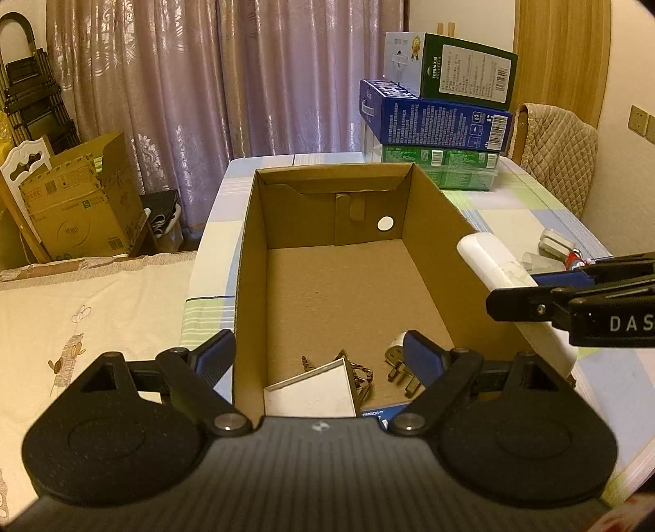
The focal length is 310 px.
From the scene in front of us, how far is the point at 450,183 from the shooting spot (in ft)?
1.900

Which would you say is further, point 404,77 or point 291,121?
point 291,121

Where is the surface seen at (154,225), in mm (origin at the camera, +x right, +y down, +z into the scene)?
(-803, -167, 1312)

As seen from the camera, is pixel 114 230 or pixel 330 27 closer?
pixel 114 230

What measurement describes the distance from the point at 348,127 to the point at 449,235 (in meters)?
1.319

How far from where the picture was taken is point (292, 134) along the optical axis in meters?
1.483

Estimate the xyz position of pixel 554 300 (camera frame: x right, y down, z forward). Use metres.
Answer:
(0.108, 0.019, 0.112)

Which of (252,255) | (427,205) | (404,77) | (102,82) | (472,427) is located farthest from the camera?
(102,82)

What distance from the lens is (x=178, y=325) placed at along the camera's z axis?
2.187 feet

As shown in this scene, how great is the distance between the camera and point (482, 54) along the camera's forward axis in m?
0.401

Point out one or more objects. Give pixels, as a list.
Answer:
- braided cord (359,371)
- plug adapter (399,364)

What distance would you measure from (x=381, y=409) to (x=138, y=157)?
170.6 centimetres

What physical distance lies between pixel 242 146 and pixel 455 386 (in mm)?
1523

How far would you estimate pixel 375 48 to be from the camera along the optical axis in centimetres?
125.0

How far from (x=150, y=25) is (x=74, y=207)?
0.954m

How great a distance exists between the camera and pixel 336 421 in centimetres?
6.1

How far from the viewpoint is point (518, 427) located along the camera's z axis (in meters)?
0.050

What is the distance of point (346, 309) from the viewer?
14.30 inches
